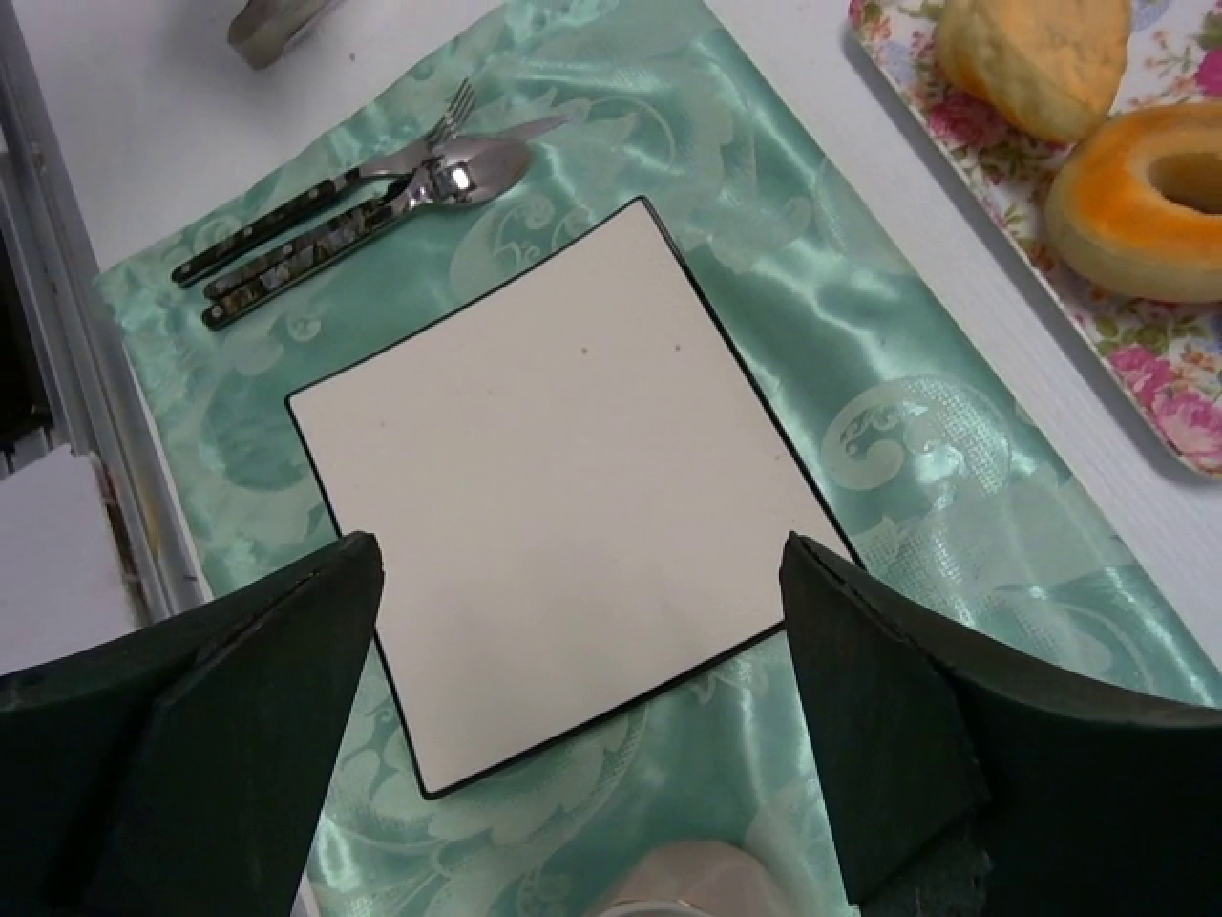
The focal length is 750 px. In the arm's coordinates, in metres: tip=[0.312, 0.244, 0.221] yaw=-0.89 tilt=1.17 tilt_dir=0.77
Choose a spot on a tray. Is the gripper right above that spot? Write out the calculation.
Tray: at (1159, 348)
Going straight down, the gripper lands at: (682, 623)
Gap right in the image ~ 0.210 m
Gap up in the image ~ 0.117 m
Image right, in the arm's axes = (cos(yaw), sin(yaw)) = (cos(-0.89), sin(-0.89)) = (0.629, -0.777)
Image up, in the arm's axes = (-sin(yaw), cos(yaw)) = (0.777, 0.629)
Move = gap right * image right + gap up * image up = 0.210 * (0.629, -0.777) + 0.117 * (0.777, 0.629) = (0.223, -0.090) m
New position = tip + move = (0.312, 0.244) + (0.223, -0.090) = (0.535, 0.154) m
Length of the move = sqrt(0.223**2 + (-0.090)**2) = 0.240 m
Lined up (within 0.02 m)? 0.240 >= 0.02, so no
